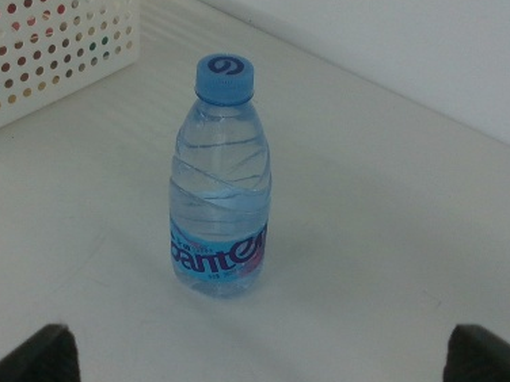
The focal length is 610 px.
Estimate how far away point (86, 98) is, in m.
0.594
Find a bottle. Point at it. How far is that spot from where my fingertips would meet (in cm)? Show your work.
Where the fingertips would meet: pixel (260, 370), depth: about 11.9 cm
Bottle: pixel (221, 161), depth: about 33.8 cm
Forward = object depth - fingertip depth = 33.8 - 11.9 = 21.9 cm
Right of the fingertips: about -0.8 cm
Down from the fingertips: about -5.6 cm
Straight-line distance = sqrt(forward^2 + right^2 + down^2) = sqrt(21.9^2 + (-0.8)^2 + (-5.6)^2) = 22.6 cm
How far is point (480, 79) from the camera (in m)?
0.548
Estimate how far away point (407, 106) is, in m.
0.602
